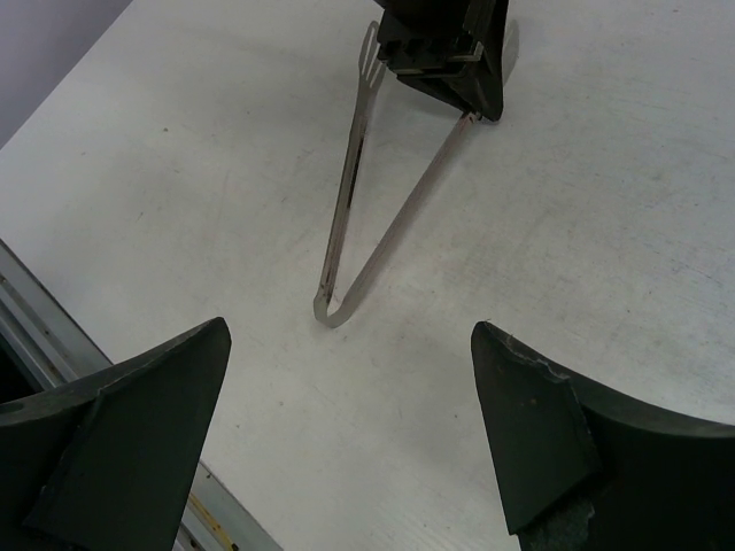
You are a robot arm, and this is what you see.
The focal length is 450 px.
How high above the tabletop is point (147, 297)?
~0.0 cm.
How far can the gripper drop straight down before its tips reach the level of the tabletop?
~16.4 cm.
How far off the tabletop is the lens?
~29.8 cm.
